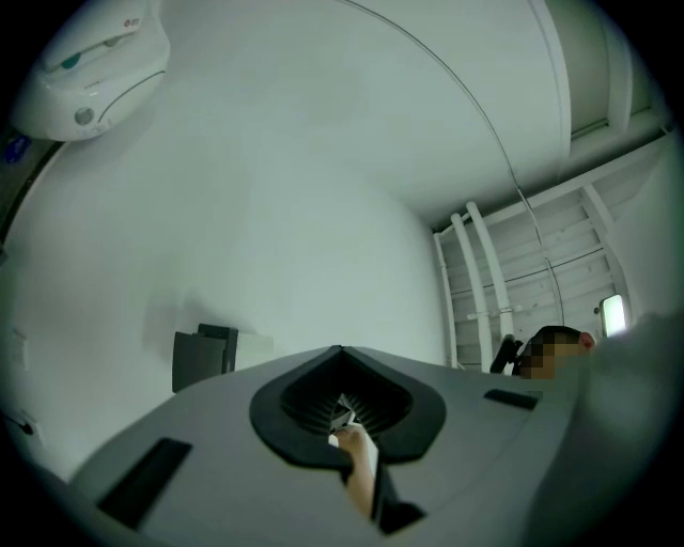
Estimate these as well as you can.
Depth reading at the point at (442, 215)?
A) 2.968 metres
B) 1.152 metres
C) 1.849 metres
B
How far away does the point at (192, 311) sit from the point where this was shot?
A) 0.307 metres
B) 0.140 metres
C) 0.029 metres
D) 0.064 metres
A
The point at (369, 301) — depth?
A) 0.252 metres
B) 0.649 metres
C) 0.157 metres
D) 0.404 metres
B
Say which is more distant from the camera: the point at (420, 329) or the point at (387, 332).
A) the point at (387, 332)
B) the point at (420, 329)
B
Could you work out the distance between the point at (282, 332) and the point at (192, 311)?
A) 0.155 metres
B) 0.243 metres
B
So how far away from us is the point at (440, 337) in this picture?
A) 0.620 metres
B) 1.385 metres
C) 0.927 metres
C
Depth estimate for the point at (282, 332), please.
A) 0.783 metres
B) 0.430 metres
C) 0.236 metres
B
